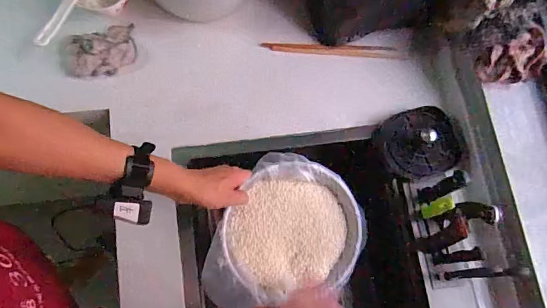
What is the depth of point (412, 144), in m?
0.623
